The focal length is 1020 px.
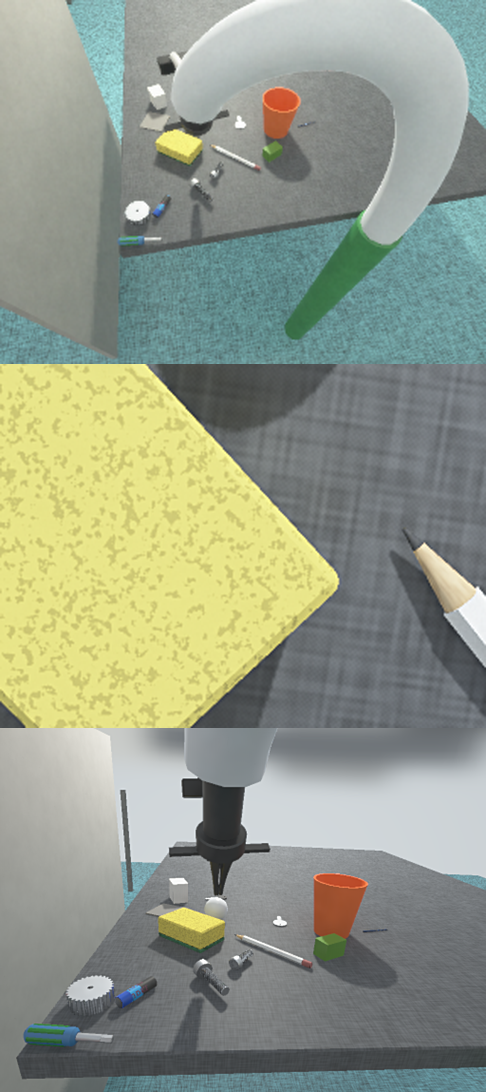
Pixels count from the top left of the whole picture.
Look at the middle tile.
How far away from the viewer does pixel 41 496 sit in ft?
0.582

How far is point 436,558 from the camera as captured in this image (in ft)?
0.699

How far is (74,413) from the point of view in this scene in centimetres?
17.7

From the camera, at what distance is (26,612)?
178mm

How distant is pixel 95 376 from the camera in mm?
178
